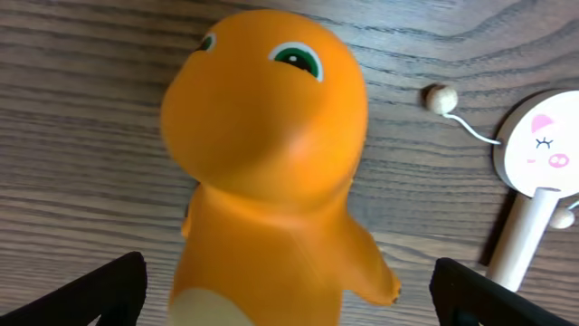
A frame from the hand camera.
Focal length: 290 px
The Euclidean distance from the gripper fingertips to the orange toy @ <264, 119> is 0.05 metres.
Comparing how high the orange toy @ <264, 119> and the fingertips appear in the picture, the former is higher.
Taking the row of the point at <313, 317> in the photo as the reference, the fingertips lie above it.
